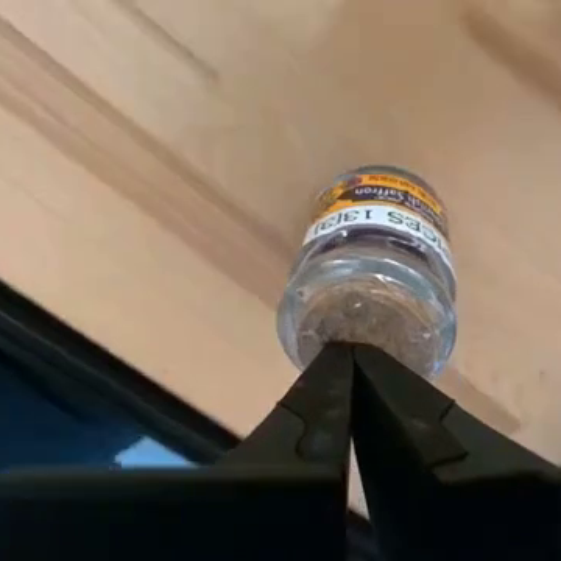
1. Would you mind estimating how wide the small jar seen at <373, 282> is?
3.4 centimeters
